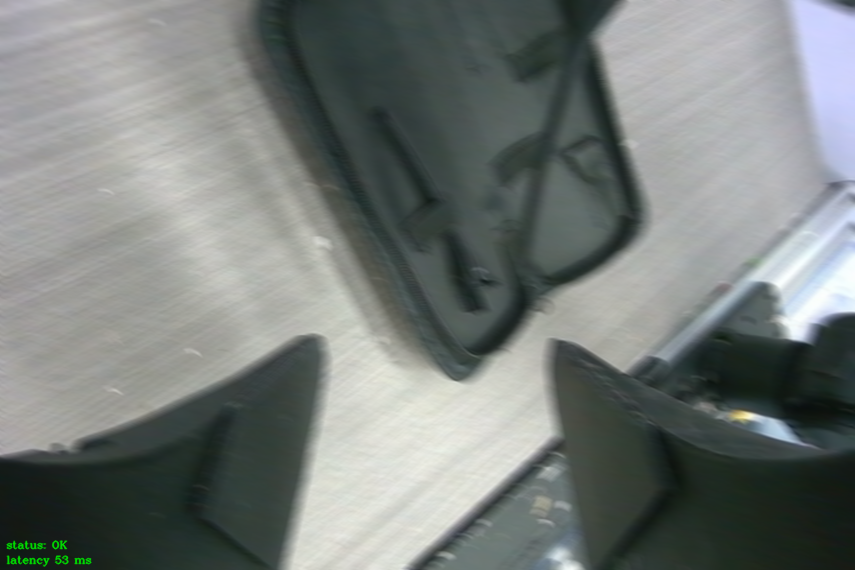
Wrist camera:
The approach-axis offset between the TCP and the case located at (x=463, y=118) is 18 cm.
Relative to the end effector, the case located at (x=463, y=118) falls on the right.
